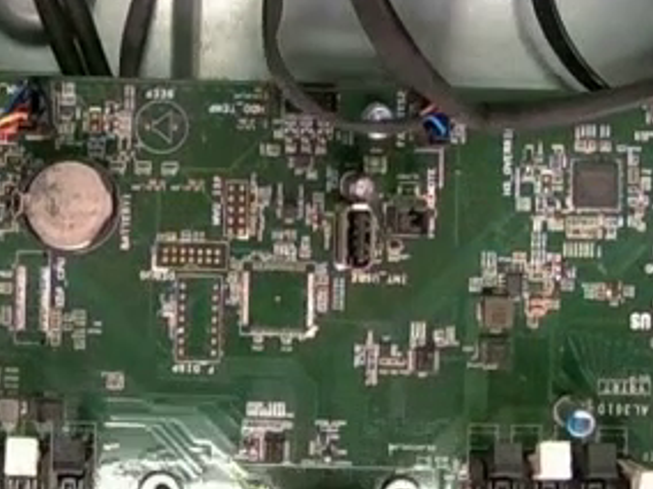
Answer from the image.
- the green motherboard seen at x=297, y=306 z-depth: 21.4 centimetres.
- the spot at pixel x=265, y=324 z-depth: 21.4 centimetres.
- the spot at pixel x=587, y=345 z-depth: 22.2 centimetres.
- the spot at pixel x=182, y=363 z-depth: 21.2 centimetres.
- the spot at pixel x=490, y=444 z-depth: 22.1 centimetres.
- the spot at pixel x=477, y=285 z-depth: 21.9 centimetres.
